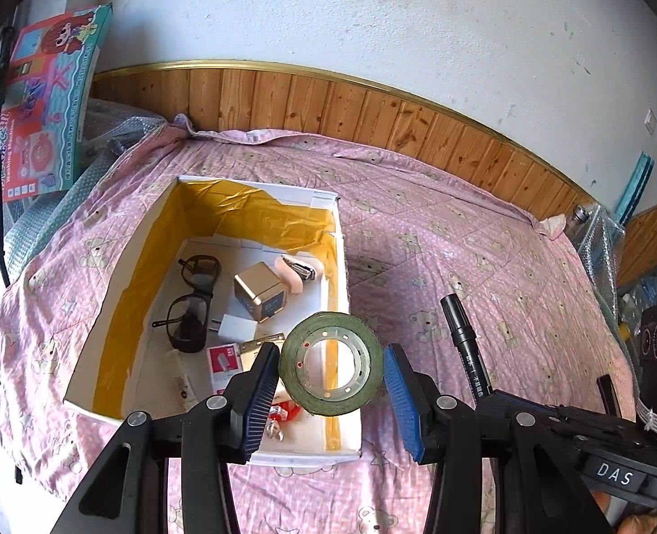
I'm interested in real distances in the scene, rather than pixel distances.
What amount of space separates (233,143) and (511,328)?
0.752 m

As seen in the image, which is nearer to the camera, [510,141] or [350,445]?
[350,445]

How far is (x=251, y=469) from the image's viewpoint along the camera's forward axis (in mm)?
214

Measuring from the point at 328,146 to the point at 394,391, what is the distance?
679mm

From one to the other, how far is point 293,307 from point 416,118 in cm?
56.9

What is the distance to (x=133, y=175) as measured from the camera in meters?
0.482

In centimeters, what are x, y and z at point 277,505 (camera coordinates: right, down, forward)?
(-5.0, 22.9, 19.1)

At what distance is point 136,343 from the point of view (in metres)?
0.249

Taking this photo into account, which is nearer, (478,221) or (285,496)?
(285,496)

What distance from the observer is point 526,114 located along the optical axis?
54.7 cm

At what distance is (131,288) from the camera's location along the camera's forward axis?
240mm

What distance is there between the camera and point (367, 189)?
621mm

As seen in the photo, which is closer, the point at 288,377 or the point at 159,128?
the point at 288,377

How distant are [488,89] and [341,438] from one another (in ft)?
2.627

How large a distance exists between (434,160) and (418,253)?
1.166 ft

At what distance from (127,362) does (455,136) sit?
825 mm

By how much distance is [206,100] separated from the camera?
583 mm

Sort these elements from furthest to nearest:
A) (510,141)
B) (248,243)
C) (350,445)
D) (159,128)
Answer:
(510,141)
(159,128)
(248,243)
(350,445)

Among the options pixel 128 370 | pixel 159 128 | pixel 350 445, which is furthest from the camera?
pixel 159 128

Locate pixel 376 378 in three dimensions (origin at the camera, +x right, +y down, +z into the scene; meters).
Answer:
(0.022, 0.051, 0.119)

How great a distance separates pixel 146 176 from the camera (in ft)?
1.593

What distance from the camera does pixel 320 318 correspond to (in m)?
0.127

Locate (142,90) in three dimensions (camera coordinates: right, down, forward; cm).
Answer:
(-52.0, -50.3, 52.8)
